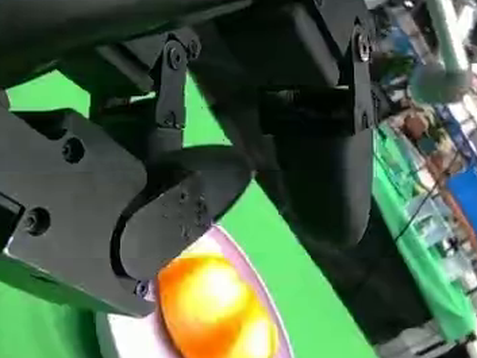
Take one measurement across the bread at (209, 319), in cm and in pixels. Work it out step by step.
Actual span ~ 6.4 cm
Edges: (170, 344), (257, 291)
Span in the image = sqrt((257 - 170)**2 + (344 - 291)**2) = 102 px
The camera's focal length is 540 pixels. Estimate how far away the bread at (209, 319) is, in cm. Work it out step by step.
Depth = focal length * actual span / span in the image = 540 * 6.4 / 102 = 33.9 cm
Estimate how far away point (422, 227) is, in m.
1.103
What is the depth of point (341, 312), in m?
0.664
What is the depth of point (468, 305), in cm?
110.8
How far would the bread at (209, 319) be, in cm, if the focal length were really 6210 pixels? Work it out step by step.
Depth = focal length * actual span / span in the image = 6210 * 6.4 / 102 = 389.6 cm
